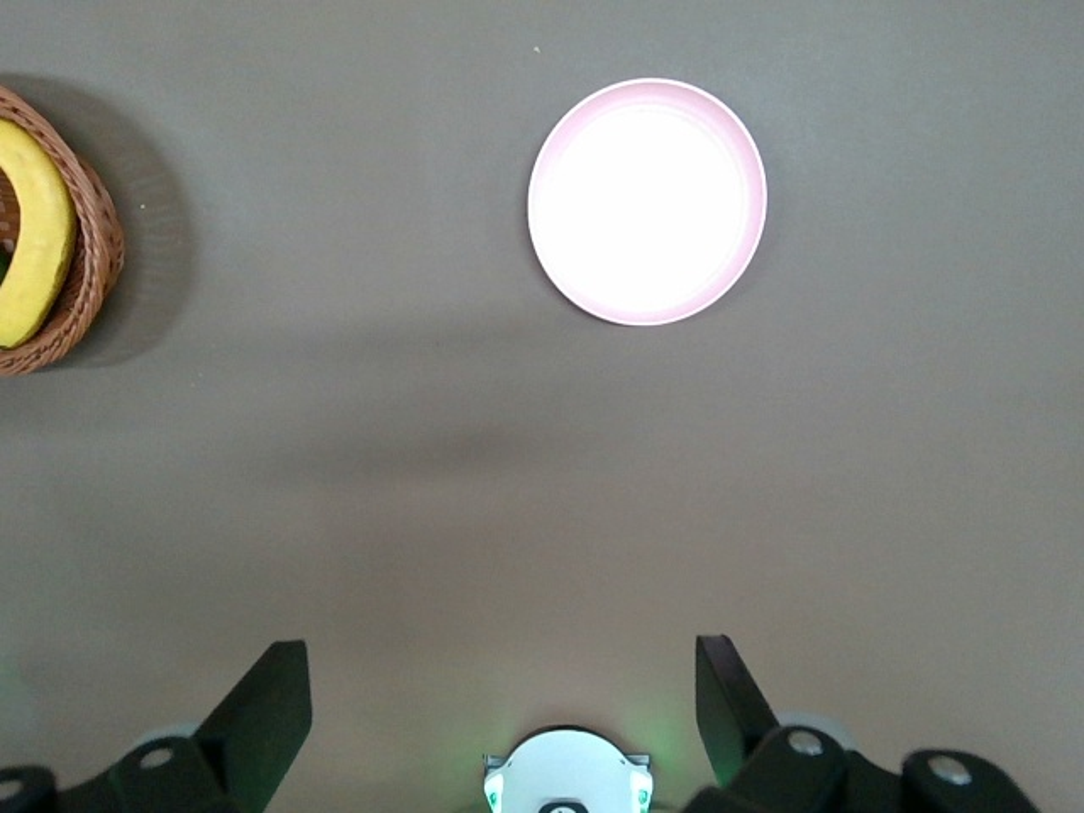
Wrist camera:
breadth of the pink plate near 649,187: 0.196 metres.
